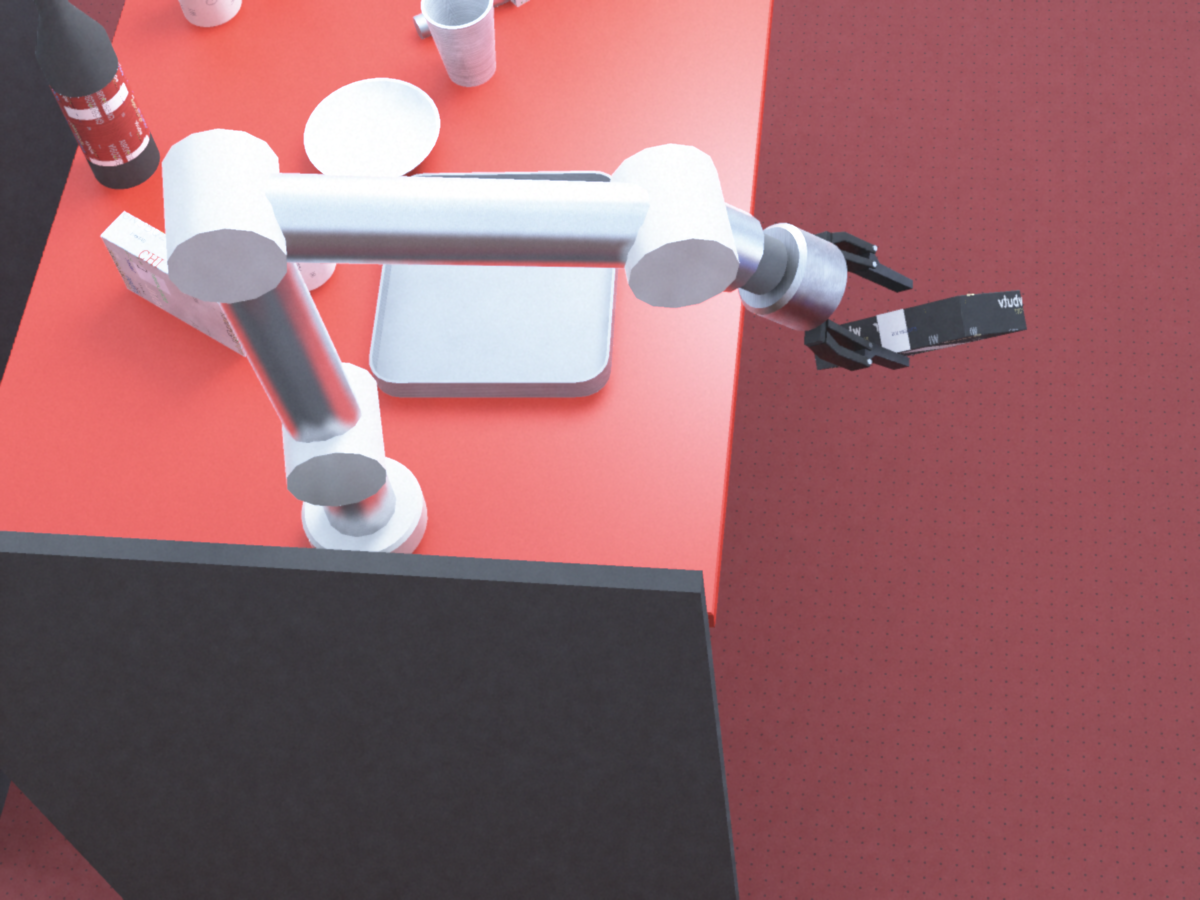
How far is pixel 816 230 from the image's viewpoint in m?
3.146

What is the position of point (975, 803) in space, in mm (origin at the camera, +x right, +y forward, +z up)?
(506, 2617, -476)

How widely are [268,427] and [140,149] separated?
376mm

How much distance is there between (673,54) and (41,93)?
1.071m

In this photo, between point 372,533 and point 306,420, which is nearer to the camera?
point 306,420

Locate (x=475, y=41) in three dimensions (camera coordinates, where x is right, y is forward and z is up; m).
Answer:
(-0.134, 2.091, 0.440)

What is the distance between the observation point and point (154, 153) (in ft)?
6.982

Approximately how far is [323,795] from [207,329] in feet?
1.639

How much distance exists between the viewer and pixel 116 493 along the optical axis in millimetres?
1923

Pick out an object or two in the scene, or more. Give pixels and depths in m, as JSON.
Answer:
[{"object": "box", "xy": [941, 323], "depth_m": 1.670}, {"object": "cup", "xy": [463, 38], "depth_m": 2.080}]

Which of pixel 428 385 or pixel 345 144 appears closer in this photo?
pixel 428 385

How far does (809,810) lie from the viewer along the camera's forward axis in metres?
2.635

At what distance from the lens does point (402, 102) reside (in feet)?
7.005

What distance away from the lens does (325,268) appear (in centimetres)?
201.5

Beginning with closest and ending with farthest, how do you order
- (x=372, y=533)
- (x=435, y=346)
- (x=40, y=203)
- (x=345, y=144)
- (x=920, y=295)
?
(x=372, y=533), (x=435, y=346), (x=345, y=144), (x=40, y=203), (x=920, y=295)

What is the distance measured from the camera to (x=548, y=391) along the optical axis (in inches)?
75.71

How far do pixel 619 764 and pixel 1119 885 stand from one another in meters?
0.985

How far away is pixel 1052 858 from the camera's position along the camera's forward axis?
256.8 cm
